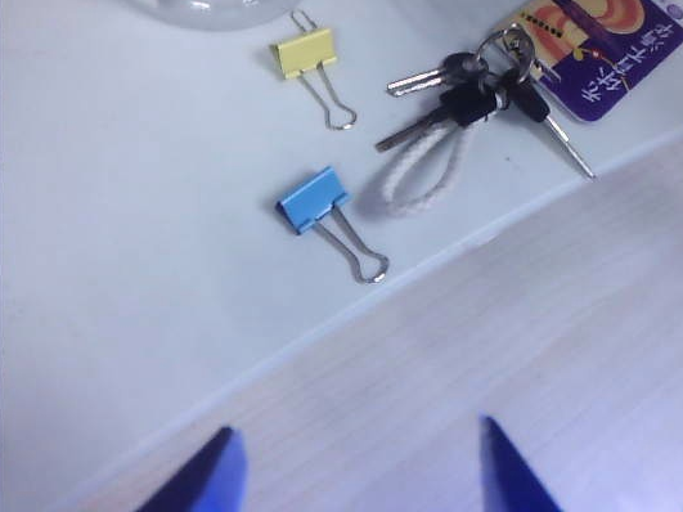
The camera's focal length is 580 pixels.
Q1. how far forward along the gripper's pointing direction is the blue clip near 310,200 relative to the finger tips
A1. Looks like 5.3 in.

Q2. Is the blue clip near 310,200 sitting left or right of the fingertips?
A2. Left for the blue clip near 310,200.

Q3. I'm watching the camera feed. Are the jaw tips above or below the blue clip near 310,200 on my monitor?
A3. In the 2D image, the jaw tips are below the blue clip near 310,200.

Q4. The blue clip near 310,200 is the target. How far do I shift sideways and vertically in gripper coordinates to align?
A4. It's 1.3 in to the left and 1.1 in down.

